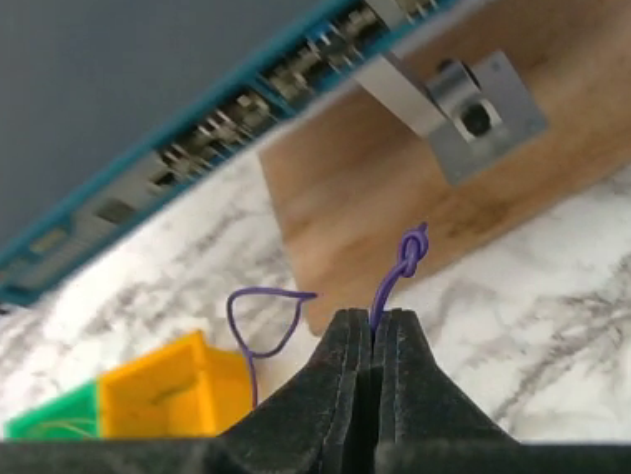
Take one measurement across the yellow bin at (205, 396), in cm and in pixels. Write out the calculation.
Physical size ≈ 13.4 cm
Opposite edges: (98, 387), (249, 382)
Size in pixels = √((249 − 98)² + (387 − 382)²) = 151 px
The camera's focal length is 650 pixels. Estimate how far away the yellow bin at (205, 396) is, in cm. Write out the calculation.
Depth = focal length × physical size ÷ size in pixels = 650 × 13.4 ÷ 151 = 57.7 cm
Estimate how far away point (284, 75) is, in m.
0.30
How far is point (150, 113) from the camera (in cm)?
31.2
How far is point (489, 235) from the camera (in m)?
0.55
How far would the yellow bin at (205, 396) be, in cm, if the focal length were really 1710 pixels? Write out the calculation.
Depth = focal length × physical size ÷ size in pixels = 1710 × 13.4 ÷ 151 = 151.7 cm
